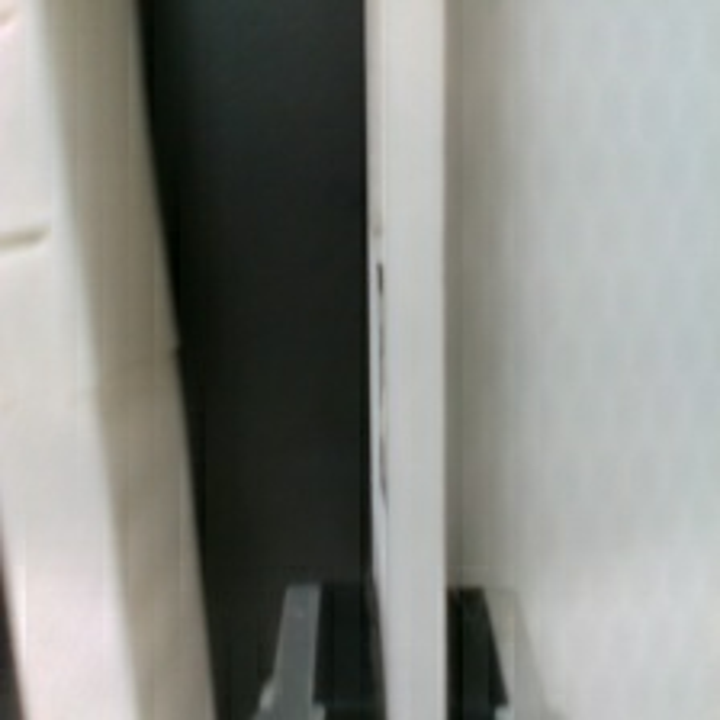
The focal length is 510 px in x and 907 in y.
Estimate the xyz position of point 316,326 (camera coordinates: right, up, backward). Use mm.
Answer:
(-11, 4, -113)

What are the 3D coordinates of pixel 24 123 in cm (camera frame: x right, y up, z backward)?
(-5.6, 2.2, -8.4)

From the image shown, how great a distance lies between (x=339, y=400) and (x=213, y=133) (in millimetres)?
43

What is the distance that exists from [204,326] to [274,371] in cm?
1.7

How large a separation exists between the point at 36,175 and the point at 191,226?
3.3 centimetres

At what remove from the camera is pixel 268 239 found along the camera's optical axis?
112 mm

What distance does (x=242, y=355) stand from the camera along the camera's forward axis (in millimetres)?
115

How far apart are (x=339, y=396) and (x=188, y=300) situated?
36 millimetres

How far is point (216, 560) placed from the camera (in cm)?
11.9

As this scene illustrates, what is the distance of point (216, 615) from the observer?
0.120 meters

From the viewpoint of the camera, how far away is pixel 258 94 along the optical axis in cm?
11.0

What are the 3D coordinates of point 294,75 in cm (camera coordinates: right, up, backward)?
(-1.5, 3.4, -10.9)

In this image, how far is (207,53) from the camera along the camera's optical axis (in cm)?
11.0

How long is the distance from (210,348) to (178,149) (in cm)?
2.6

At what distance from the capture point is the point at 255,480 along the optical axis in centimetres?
11.7

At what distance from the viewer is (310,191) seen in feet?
0.362

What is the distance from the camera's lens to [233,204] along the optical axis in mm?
112

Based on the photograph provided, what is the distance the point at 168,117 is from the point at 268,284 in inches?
1.17
